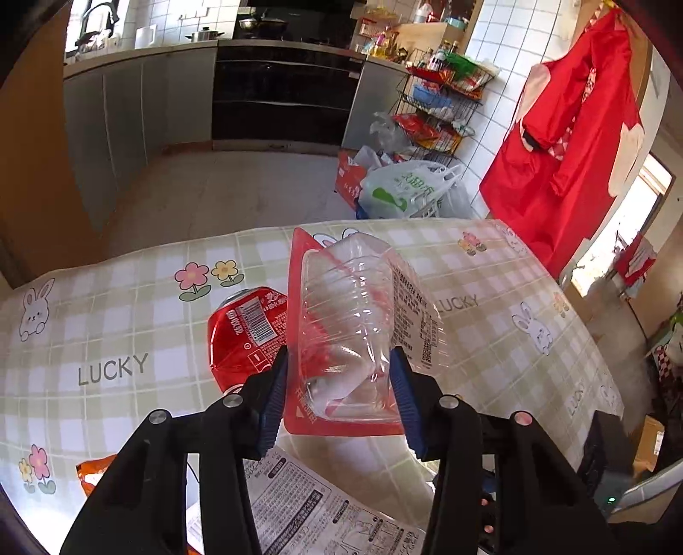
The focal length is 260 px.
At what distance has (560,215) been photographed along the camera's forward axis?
0.505 metres

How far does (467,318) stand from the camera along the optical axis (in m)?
0.317

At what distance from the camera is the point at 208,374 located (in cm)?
20.2

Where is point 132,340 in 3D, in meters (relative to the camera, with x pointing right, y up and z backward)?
(-0.206, -0.056, -0.196)

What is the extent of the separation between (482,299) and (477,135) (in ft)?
3.833

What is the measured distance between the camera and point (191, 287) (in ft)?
0.834

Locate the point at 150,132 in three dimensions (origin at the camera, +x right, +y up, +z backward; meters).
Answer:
(-1.069, 0.854, -1.004)

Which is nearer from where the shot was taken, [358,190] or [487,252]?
[487,252]

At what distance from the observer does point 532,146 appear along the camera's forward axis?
56.1cm

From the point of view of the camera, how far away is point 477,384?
0.834ft

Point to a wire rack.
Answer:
[436,107]

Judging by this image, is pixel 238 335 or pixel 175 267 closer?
pixel 238 335

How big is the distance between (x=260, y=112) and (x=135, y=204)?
0.966m

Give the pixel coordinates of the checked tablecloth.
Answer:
(107, 308)

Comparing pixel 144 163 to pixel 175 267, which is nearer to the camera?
pixel 175 267

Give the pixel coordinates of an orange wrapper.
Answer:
(96, 472)

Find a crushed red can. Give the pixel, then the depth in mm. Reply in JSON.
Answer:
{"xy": [246, 331], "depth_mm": 198}

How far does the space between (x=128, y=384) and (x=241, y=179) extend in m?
1.366

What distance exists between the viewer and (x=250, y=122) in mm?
1423

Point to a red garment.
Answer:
(572, 141)

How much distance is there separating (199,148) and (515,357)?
1.954m

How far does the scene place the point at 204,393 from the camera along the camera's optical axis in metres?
0.189
